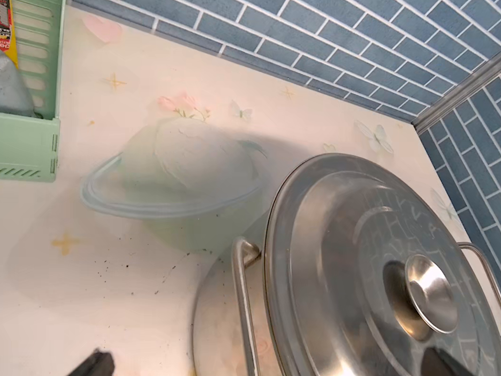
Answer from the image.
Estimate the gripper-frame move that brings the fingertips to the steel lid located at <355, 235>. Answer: 6.6 centimeters to the right, 5.9 centimeters down and 13.2 centimeters forward
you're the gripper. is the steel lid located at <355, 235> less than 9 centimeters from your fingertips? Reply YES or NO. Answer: NO
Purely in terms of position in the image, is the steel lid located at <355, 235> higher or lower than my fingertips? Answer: higher
